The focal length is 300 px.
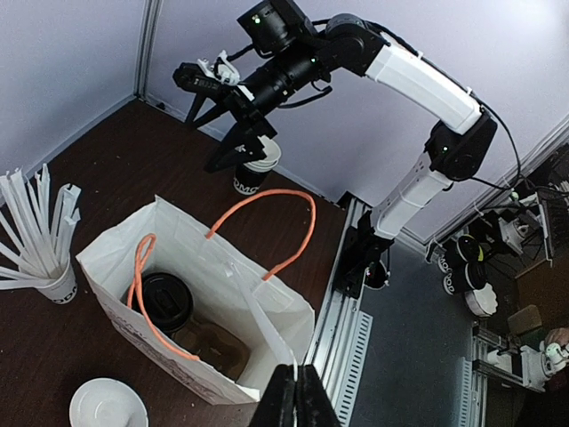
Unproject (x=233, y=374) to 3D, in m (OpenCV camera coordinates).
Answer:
(-0.094, 0.243, 0.430)

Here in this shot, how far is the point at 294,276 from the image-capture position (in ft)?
2.068

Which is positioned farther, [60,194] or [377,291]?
[377,291]

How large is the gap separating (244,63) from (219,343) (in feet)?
2.061

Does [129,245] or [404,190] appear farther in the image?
[404,190]

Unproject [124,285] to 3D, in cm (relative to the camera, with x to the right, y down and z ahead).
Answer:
(-22.8, 8.5, 35.9)

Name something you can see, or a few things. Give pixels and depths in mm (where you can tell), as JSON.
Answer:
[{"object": "bag", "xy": [204, 258], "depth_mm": 331}, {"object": "cardboard carrier", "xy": [218, 347], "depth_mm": 449}, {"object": "stick", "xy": [268, 330]}]

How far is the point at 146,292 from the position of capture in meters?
0.367

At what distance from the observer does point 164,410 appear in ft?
1.258

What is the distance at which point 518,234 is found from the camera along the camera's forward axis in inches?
43.27

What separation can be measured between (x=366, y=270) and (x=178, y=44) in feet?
2.517

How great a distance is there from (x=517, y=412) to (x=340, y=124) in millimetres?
1057

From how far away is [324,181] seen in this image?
84.7 cm

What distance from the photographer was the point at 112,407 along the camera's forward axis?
0.340m

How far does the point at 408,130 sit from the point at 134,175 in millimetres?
650

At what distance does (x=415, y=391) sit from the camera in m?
0.567

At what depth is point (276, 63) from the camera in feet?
1.118

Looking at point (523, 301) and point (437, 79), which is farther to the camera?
point (523, 301)
